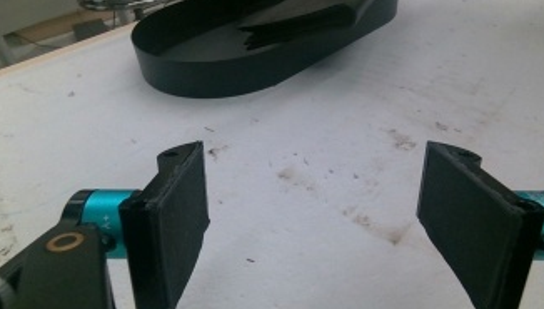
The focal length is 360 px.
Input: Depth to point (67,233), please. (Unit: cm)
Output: About 7.4 cm.
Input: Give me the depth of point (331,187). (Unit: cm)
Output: Its depth is about 19.6 cm.
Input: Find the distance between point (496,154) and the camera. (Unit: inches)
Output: It's about 8.1 in away.
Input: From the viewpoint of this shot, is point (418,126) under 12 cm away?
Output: no
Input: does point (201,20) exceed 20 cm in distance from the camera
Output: yes
